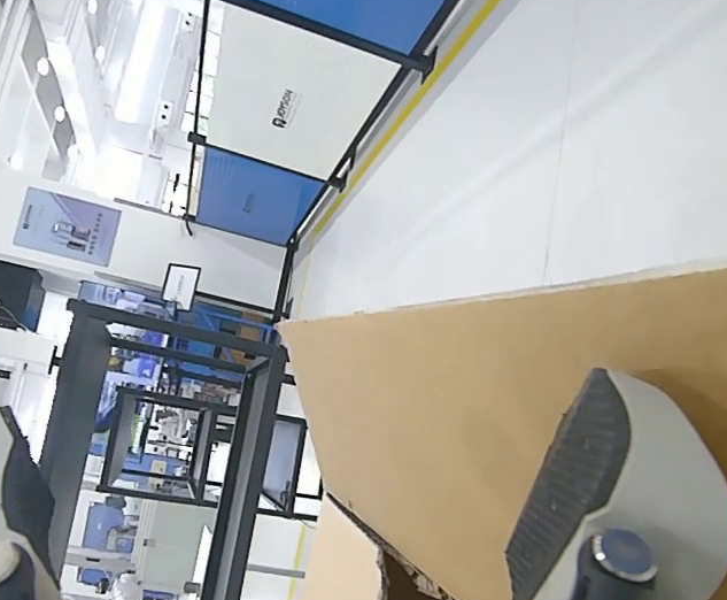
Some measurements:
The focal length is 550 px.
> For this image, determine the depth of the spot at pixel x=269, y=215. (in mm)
4058 millimeters
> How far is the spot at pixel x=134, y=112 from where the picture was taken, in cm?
583.3 centimeters
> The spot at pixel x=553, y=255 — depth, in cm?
154.3 centimeters
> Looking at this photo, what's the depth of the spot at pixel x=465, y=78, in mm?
2417 millimeters
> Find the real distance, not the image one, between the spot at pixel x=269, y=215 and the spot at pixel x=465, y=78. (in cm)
201.5 centimeters
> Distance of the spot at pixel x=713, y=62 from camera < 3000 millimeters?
yes
